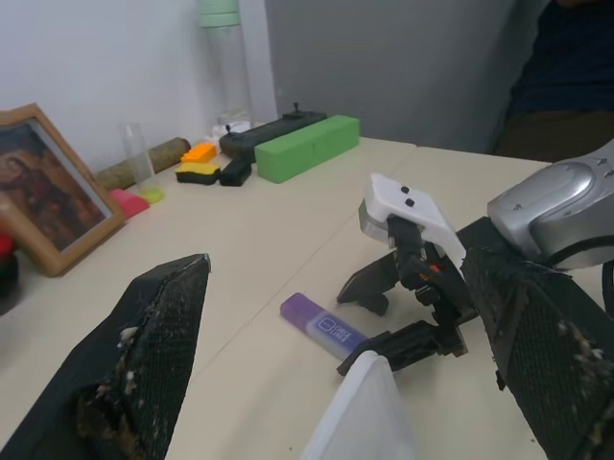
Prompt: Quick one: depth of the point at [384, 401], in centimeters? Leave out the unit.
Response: 19

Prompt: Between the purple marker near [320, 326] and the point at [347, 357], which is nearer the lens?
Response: point at [347, 357]

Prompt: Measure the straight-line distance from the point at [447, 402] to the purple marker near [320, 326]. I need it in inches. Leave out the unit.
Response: 4

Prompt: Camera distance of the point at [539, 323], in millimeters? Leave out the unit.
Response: 70

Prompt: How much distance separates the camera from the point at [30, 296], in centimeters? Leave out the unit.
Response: 40

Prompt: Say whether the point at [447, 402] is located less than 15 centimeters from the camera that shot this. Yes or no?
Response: no

